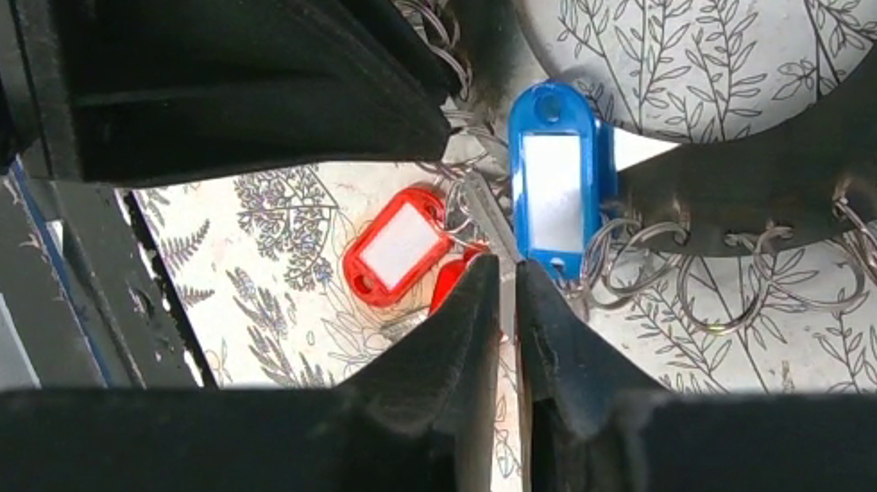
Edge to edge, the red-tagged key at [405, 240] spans 0.9 inches.
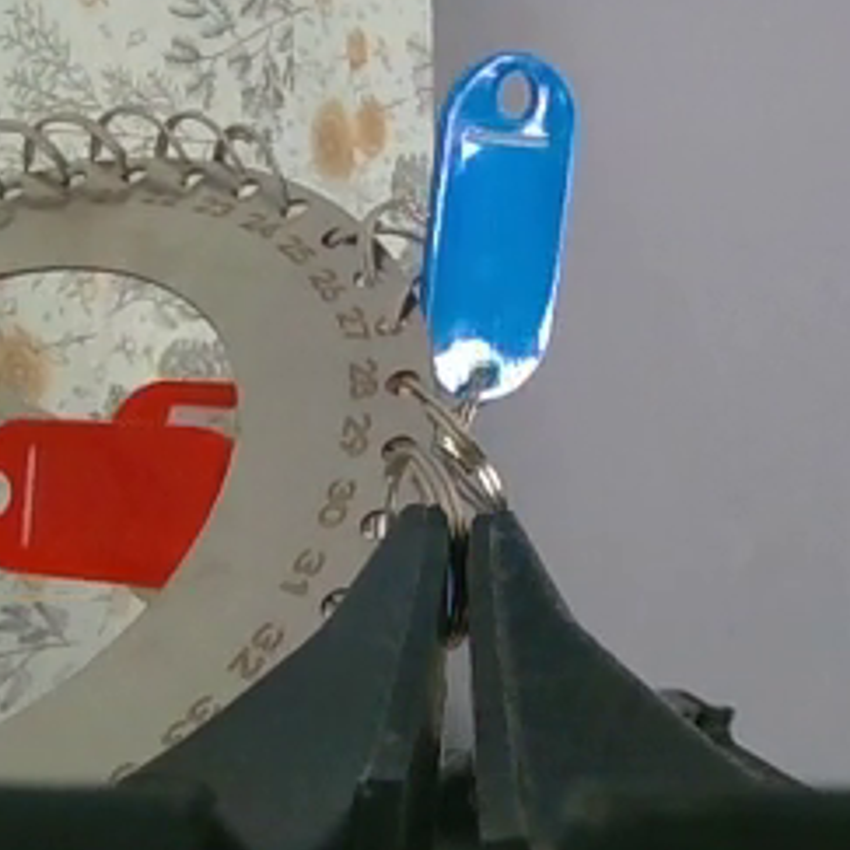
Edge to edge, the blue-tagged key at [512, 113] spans 0.7 inches.
